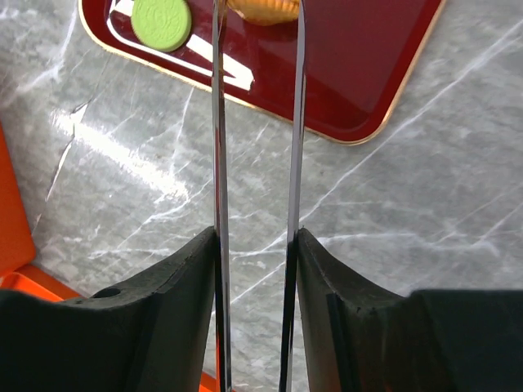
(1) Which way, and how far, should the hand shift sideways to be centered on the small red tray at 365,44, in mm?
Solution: Looks like 76mm right.
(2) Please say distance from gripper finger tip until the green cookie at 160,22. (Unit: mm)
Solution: The fingertips are 185mm from the green cookie at 160,22.
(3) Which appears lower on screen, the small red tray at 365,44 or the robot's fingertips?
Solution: In the camera image, the robot's fingertips appear lower than the small red tray at 365,44.
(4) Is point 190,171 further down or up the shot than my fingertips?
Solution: In the shot, point 190,171 appears further up.
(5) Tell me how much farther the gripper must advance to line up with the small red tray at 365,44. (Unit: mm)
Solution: Still 155mm.
